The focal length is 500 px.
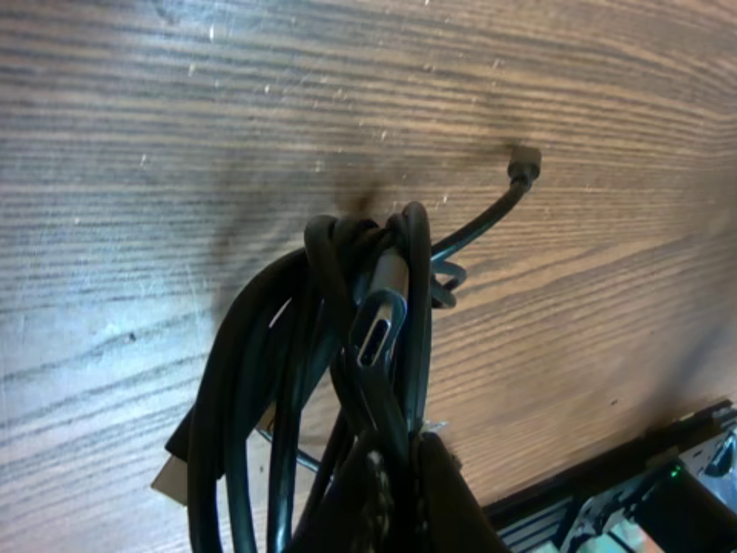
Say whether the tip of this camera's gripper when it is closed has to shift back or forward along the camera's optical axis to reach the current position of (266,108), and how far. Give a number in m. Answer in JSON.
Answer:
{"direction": "forward", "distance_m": 0.053}

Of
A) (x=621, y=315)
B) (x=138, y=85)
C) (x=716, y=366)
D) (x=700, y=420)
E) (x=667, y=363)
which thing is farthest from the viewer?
(x=700, y=420)

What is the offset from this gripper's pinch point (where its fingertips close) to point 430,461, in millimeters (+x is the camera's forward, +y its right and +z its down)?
(-18, 3, -5)

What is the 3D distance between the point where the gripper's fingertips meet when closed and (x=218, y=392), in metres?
0.039

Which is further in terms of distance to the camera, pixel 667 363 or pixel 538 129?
pixel 667 363

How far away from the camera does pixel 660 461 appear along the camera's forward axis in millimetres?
383

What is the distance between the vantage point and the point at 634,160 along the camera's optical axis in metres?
0.230

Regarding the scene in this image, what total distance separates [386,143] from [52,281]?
0.356 feet

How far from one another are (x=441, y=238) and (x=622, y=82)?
0.336 feet

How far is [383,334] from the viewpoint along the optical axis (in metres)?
0.092

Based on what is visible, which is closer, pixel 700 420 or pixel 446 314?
pixel 446 314

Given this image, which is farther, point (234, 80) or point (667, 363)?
point (667, 363)

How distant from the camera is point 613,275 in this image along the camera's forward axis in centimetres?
27.3

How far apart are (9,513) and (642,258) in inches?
12.28

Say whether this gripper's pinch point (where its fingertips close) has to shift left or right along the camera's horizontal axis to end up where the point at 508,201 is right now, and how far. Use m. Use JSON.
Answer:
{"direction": "right", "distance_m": 0.049}

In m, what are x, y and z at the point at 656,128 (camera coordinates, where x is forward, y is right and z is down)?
(0.225, 0.137, -0.071)

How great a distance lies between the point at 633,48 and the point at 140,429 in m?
0.242

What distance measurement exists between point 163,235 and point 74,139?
1.35 inches

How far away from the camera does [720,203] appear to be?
0.285m

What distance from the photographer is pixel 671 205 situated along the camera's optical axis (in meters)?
0.263

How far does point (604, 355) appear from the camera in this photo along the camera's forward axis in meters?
0.315

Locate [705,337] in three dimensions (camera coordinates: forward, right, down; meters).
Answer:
(0.374, 0.269, 0.048)

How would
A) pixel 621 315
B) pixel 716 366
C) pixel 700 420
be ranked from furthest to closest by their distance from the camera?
pixel 700 420 > pixel 716 366 > pixel 621 315

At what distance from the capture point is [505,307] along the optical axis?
0.244m

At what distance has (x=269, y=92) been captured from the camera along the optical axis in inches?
5.76

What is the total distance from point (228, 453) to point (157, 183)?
0.268ft

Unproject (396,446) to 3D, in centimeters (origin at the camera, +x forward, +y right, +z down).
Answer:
(8.4, 0.5, 2.9)
